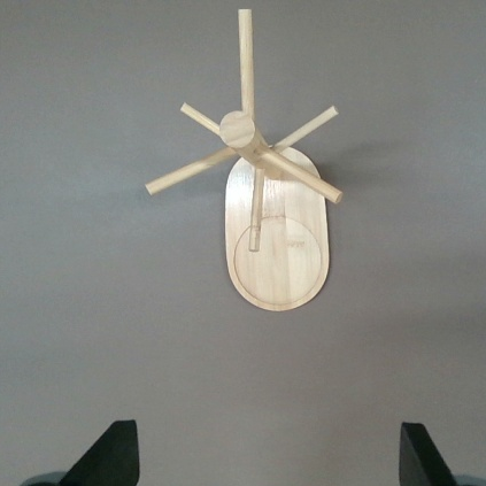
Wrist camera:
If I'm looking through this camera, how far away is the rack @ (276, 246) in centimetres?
I'd say 59.8 cm.

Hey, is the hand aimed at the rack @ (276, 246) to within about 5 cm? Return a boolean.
False

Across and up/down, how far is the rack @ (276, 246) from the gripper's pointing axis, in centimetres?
The gripper should go 1.8 cm to the left and 7.0 cm up.

